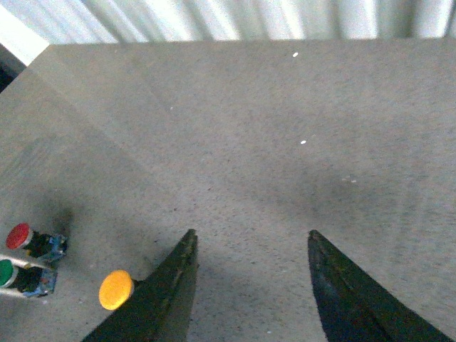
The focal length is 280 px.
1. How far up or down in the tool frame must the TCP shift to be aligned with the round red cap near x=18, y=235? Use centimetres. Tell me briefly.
Move 19.5 cm down.
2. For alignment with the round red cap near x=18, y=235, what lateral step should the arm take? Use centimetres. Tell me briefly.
29.6 cm left, roughly.
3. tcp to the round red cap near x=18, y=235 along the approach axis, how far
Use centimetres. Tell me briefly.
Estimated 21.3 cm.
